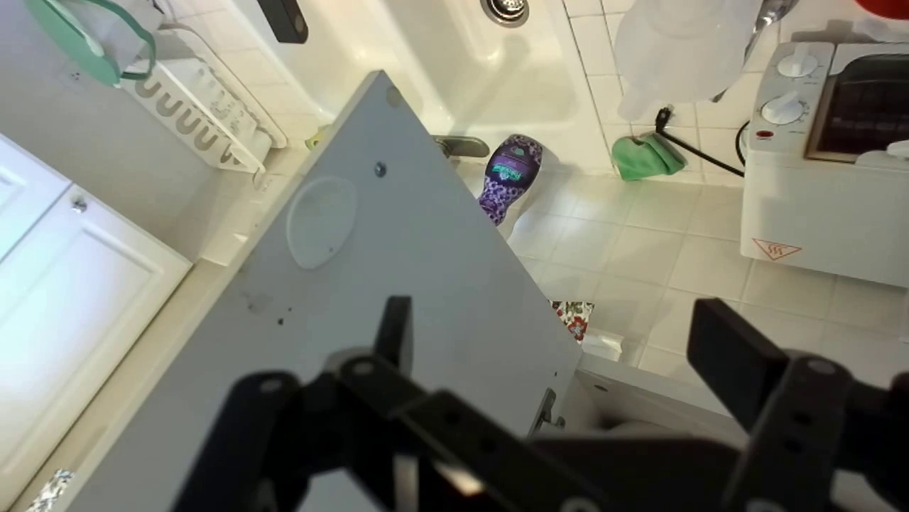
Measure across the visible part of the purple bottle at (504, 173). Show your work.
Actual size: about 9.7 cm
Edges: (489, 161), (526, 190)
Apparent size = sqrt((526 - 489)^2 + (190 - 161)^2) = 47 px
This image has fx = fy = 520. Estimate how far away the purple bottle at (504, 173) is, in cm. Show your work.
Distance from the camera = focal length * actual size / apparent size = 520 * 9.7 / 47 = 107.3 cm
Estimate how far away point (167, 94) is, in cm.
166.9
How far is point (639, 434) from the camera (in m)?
0.596
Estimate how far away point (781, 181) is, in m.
0.602
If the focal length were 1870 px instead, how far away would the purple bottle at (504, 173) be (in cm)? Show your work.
Distance from the camera = focal length * actual size / apparent size = 1870 * 9.7 / 47 = 385.9 cm
